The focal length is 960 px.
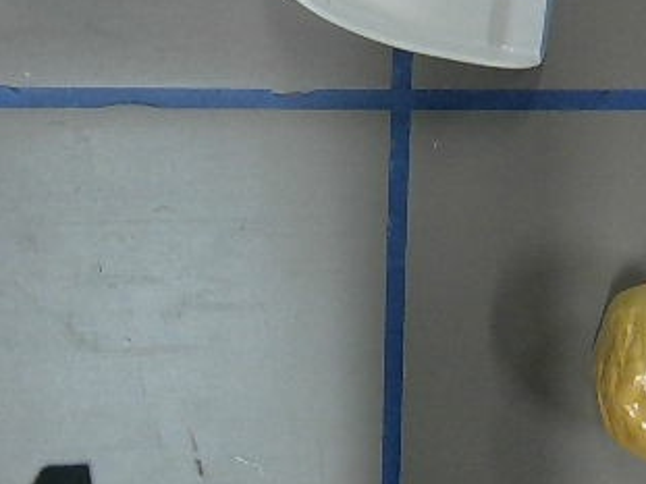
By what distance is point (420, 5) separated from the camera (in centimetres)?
45.0

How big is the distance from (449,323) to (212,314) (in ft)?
0.39

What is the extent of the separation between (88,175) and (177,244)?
0.06 m

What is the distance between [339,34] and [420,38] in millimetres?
47

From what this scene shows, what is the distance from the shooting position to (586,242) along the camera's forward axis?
0.49 metres

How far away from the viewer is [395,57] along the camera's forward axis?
472mm

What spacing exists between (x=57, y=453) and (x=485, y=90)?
283 mm

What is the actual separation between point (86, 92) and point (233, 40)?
77mm

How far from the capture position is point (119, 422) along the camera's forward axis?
488mm

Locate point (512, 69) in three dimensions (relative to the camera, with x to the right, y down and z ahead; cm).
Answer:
(9.2, -8.4, 47.4)

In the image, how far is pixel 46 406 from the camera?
1.595 ft

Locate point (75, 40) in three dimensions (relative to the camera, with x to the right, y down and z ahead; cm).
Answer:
(-12.0, -9.8, 46.8)

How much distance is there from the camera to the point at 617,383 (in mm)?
457

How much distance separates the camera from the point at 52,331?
1.584 feet

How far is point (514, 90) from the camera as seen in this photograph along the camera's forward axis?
0.47 meters

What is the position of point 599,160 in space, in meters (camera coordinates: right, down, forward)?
(0.137, -0.040, 0.483)

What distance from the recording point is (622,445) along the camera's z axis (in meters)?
0.46

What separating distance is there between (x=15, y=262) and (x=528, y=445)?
0.908 feet
